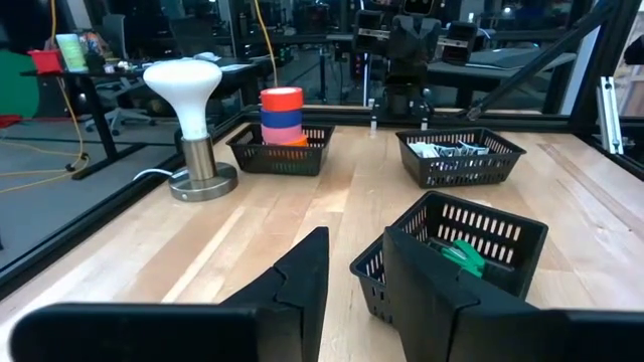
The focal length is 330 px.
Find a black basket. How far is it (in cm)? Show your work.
Position in the image: (481, 169)
Edge pixels: (403, 160), (521, 154)
Apparent span = sqrt((521 - 403)^2 + (160 - 154)^2) = 118 px
Actual span: about 15.9 cm
Depth = focal length * actual span / apparent span = 330 * 15.9 / 118 = 44.5 cm
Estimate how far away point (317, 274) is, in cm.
7.3
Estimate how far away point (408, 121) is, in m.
0.710
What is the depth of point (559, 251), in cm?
34.0
